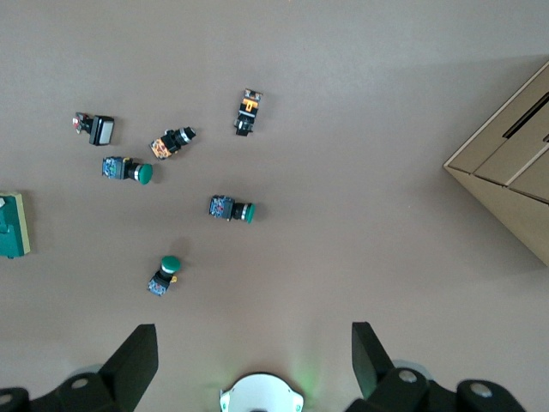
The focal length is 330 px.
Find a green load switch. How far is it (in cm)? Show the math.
Location: (14, 236)
Opposite edges: (15, 192), (15, 257)
Span in pixels = 257 - 192 = 65 px
Real span ≈ 12.4 cm
Distance = focal length × real span / span in pixels = 330 × 12.4 / 65 = 63.0 cm
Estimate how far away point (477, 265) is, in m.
0.647
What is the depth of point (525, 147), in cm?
44.4
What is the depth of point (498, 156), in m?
0.478
